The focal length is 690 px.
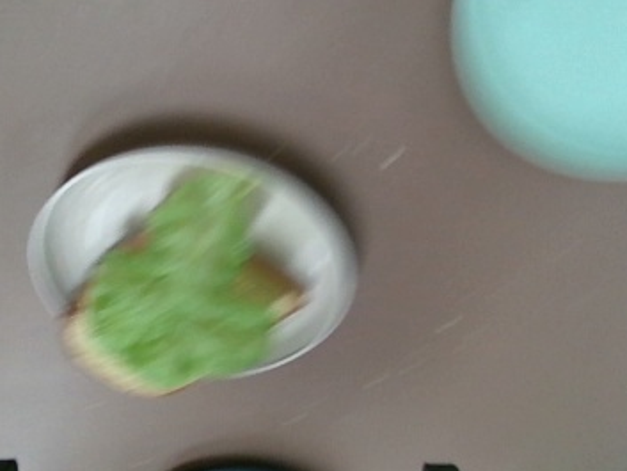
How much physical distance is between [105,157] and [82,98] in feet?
0.133

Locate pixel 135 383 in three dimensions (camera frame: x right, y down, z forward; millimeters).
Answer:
(-127, 105, 484)

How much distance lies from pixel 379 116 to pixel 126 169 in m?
0.148

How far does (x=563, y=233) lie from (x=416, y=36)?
0.545 ft

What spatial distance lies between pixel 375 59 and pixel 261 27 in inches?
2.41

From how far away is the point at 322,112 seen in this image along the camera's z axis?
38.2 centimetres

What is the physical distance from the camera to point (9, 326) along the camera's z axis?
20.32 inches

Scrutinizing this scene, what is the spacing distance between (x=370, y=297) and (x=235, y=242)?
111 millimetres

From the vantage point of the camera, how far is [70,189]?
0.394 metres

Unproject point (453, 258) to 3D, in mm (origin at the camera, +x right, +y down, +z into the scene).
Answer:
(90, 15, 452)

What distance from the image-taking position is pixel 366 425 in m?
0.584

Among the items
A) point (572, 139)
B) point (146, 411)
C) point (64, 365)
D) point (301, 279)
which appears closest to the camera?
point (572, 139)

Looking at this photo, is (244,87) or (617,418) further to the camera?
(617,418)

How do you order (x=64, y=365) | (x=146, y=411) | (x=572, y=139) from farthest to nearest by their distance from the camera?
(x=146, y=411) → (x=64, y=365) → (x=572, y=139)

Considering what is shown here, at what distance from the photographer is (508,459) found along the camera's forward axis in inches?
23.95

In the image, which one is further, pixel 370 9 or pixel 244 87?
pixel 244 87

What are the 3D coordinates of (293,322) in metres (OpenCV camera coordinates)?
(-0.014, 0.060, 0.477)

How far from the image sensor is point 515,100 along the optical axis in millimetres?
358

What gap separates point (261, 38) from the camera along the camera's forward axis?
35.3 cm

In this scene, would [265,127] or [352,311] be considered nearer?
[265,127]

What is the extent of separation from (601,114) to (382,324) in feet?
0.684

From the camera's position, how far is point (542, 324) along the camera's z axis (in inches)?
19.32

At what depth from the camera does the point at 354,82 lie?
36.8cm
